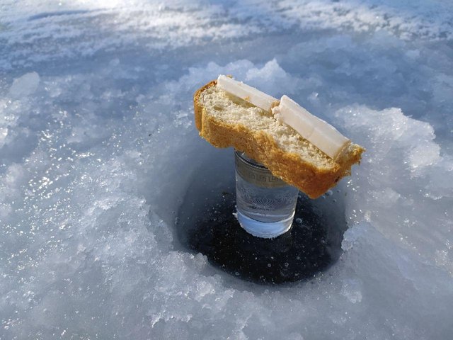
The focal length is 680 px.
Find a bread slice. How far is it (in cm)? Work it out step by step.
Pixel: (268, 141)
Endpoints: (193, 101), (340, 178)
Span in the image = sqrt((340 - 193)^2 + (178 - 101)^2) = 166 px
True span: about 11.8 cm
Depth = focal length * true span / span in the image = 680 * 11.8 / 166 = 48.3 cm
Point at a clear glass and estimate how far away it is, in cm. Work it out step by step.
Pixel: (262, 199)
Endpoints: (236, 151), (280, 234)
Span in the image = sqrt((280 - 236)^2 + (234 - 151)^2) = 94 px
True span: about 7.3 cm
Depth = focal length * true span / span in the image = 680 * 7.3 / 94 = 52.8 cm
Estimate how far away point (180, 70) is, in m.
0.72
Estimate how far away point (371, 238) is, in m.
0.53
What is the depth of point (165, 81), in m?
0.70
